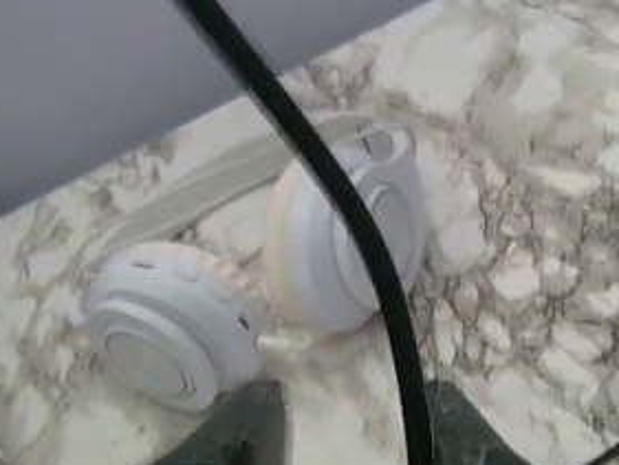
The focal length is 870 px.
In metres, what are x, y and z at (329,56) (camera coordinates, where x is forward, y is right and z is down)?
(0.633, 0.015, -0.126)

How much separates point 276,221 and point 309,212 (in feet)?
0.05

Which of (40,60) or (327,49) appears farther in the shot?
(327,49)

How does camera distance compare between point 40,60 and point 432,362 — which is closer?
point 432,362

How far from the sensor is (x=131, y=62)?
656mm

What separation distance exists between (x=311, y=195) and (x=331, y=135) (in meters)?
0.13

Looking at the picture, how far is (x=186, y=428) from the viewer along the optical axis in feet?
1.34

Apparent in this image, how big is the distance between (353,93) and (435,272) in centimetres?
19.3

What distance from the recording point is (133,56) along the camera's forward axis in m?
0.65

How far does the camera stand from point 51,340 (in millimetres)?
500

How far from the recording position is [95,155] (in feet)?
2.25

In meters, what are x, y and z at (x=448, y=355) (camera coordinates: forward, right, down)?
(0.382, 0.062, 0.055)

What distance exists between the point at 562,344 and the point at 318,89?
299mm

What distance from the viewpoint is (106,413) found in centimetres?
43.8

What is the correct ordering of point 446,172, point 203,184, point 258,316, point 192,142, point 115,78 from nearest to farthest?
point 258,316 → point 446,172 → point 203,184 → point 192,142 → point 115,78

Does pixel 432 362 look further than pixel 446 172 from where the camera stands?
No

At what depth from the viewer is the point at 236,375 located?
0.39 metres

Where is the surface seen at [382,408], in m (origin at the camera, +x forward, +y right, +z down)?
(0.374, 0.032, 0.077)

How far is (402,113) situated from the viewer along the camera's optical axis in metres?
0.54

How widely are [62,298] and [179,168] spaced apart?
4.71 inches

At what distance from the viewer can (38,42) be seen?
63.0 cm

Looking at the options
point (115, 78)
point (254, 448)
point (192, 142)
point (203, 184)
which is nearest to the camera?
point (254, 448)

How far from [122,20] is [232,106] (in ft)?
0.33
